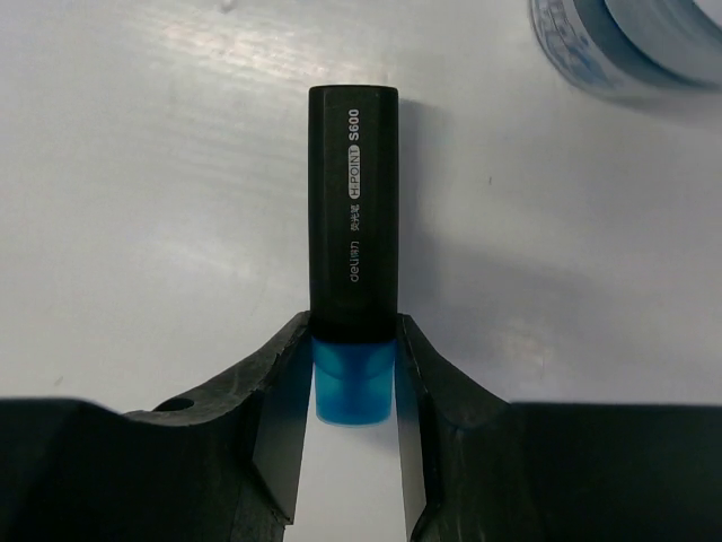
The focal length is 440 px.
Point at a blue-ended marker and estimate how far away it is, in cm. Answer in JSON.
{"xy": [352, 117], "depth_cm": 11.3}
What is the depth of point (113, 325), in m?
0.18
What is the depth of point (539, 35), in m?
0.13
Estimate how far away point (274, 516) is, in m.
0.08
